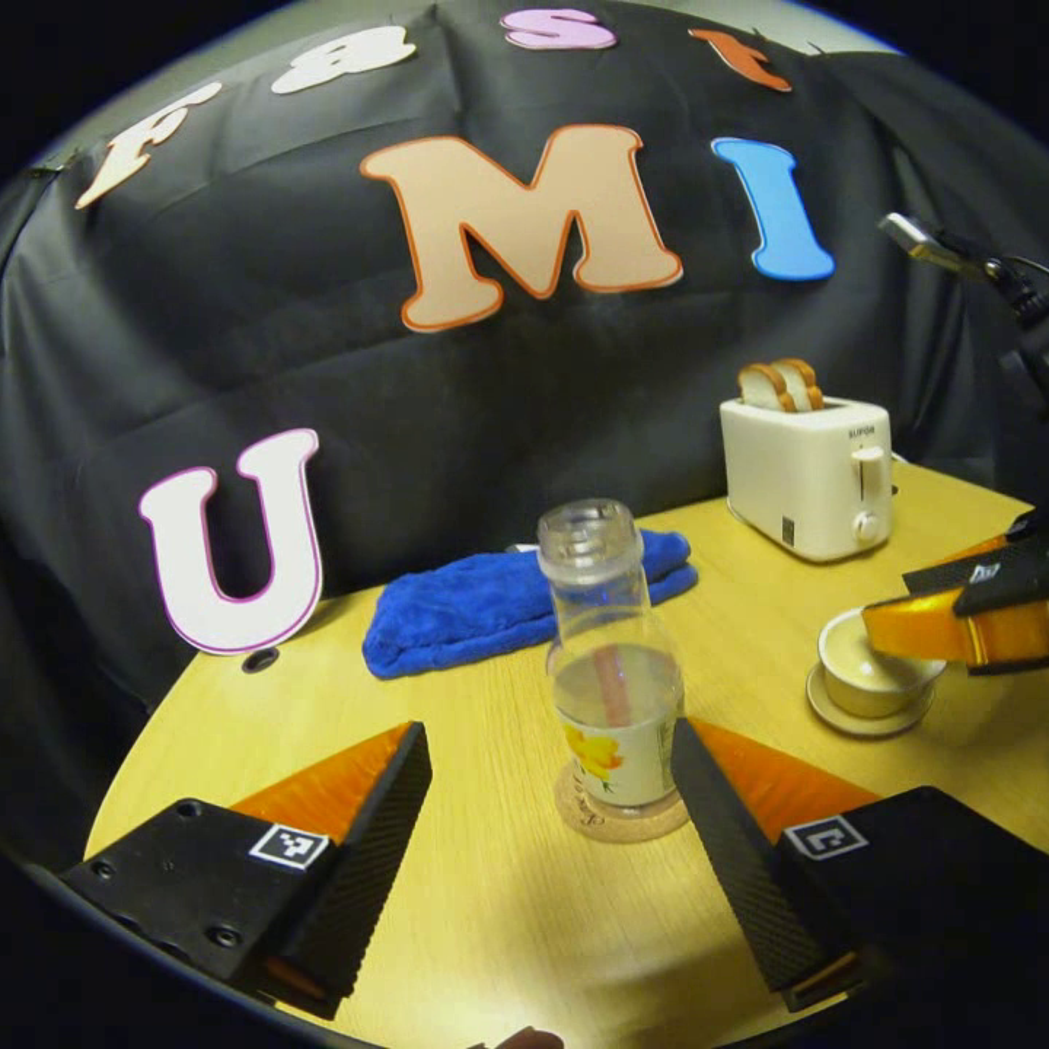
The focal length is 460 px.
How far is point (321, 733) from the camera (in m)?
0.31
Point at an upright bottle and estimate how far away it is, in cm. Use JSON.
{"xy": [614, 666], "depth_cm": 15.9}
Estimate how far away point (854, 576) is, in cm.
36.6
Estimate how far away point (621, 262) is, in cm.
45.4
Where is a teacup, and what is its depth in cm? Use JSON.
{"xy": [866, 676], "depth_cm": 19.8}
